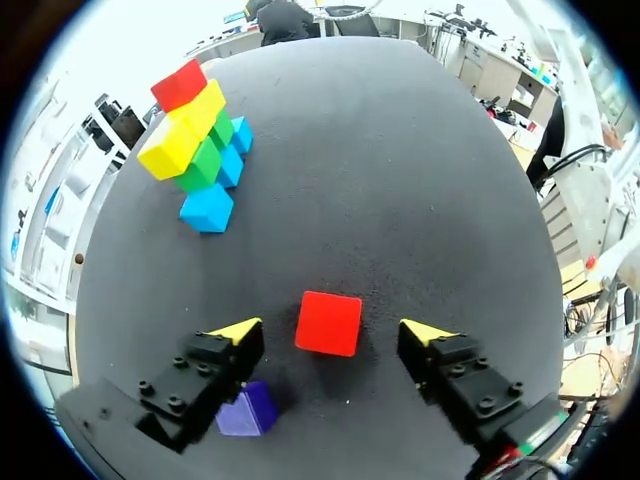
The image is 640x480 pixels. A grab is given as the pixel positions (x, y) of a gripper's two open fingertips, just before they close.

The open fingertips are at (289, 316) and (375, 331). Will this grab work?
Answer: Yes

